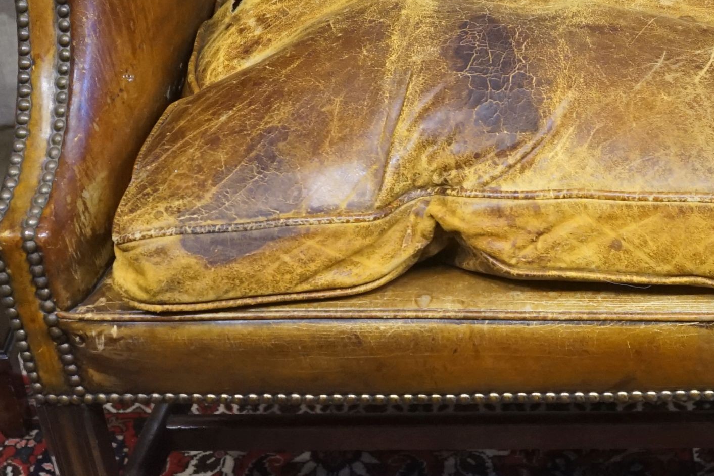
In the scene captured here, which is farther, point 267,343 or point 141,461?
point 141,461

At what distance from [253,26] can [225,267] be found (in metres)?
0.31

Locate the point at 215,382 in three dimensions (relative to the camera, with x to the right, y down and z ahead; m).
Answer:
(-0.12, 0.13, 1.38)

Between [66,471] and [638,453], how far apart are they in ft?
2.26

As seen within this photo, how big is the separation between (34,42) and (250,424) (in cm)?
47

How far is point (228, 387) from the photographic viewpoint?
1.38 metres

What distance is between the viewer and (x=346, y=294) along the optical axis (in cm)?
133

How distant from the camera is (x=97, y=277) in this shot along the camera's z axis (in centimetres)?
140

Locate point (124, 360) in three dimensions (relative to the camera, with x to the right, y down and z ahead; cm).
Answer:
(-20, 11, 136)

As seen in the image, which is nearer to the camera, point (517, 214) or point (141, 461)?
point (517, 214)

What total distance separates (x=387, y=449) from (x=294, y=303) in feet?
1.28

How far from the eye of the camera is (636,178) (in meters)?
1.26

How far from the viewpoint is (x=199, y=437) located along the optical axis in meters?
1.63

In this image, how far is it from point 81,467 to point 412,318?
370 millimetres

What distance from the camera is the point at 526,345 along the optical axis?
4.32 ft

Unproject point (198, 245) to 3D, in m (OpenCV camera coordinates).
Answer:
(-0.13, 0.01, 1.30)

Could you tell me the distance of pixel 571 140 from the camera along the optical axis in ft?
4.23

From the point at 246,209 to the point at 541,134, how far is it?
253 mm

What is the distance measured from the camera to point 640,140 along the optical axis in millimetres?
1274

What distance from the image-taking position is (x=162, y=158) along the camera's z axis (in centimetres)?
137

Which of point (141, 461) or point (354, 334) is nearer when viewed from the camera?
point (354, 334)
